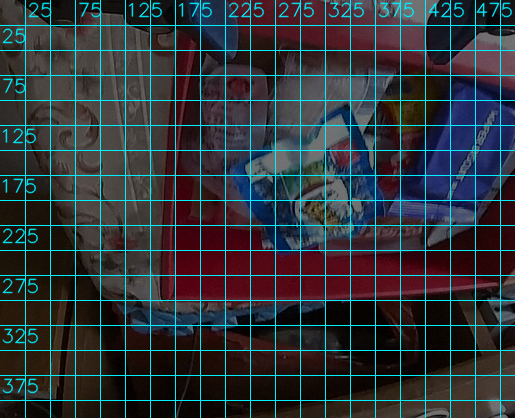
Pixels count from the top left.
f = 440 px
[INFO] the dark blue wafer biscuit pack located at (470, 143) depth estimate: 24.5 centimetres
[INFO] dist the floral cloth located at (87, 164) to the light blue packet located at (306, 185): 15.5 centimetres
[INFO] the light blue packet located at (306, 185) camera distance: 22.3 centimetres
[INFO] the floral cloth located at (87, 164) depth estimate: 28.4 centimetres
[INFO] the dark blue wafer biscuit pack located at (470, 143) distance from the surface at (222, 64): 15.5 centimetres
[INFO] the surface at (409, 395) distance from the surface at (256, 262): 17.5 centimetres
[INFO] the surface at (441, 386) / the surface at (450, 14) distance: 33.5 centimetres
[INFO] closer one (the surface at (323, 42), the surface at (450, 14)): The surface at (450, 14)
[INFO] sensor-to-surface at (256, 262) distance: 31.8 centimetres
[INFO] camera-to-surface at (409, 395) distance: 33.7 centimetres
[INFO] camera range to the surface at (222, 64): 22.2 centimetres
